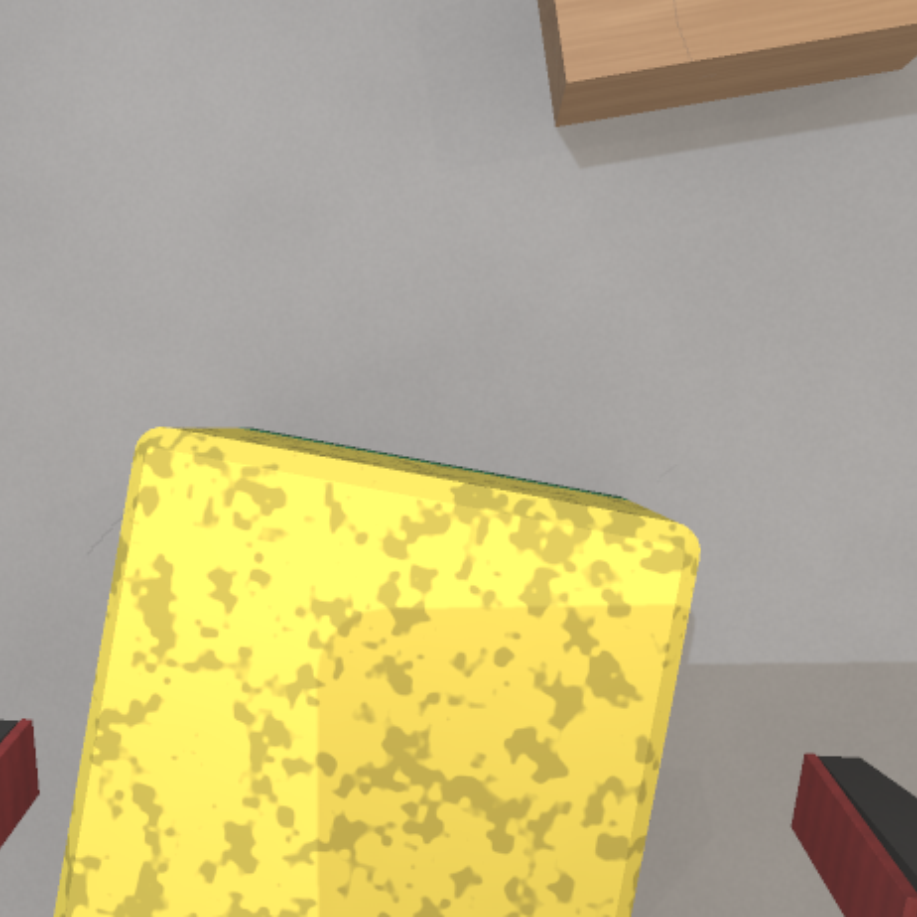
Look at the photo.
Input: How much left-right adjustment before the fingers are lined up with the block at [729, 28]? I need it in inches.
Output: 1.4 in right, approximately.
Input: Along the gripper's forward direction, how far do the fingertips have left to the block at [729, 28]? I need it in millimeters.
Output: 20 mm more.
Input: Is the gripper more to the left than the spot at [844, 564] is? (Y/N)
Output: Y
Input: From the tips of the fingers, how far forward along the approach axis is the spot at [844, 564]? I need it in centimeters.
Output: Around 1.7 cm to go.
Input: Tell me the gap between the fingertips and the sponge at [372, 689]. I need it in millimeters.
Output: 25 mm, roughly.
